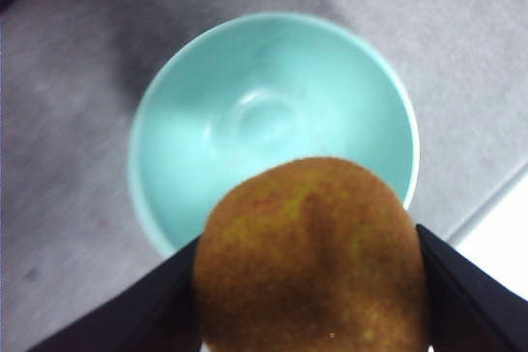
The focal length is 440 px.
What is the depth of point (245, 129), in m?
0.23
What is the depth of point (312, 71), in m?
0.22
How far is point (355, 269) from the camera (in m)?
0.09
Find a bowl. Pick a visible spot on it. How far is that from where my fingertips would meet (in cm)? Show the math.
Where the fingertips would meet: pixel (320, 239), depth ≈ 12.3 cm
Bowl: pixel (272, 89), depth ≈ 23.3 cm
Ahead = object depth − fingertip depth = 23.3 − 12.3 = 11.0 cm
Right of the fingertips ≈ -2.5 cm
Down from the fingertips ≈ -5.3 cm
Distance = √(ahead² + right² + down²) = √(11.0² + (-2.5)² + (-5.3)²) = 12.5 cm
